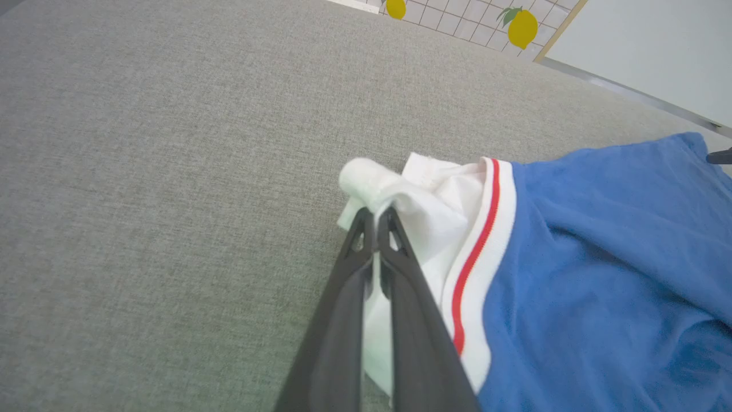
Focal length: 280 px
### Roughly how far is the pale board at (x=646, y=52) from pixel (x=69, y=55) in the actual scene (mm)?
Just about 1384 millimetres.

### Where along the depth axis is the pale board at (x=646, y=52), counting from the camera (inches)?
About 34.4 inches from the camera.

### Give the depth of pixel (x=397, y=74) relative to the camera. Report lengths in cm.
Approximately 22.0 centimetres.

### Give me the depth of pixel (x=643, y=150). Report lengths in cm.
23.5 centimetres from the camera.

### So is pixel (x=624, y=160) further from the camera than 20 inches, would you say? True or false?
false

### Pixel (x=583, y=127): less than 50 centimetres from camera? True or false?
true

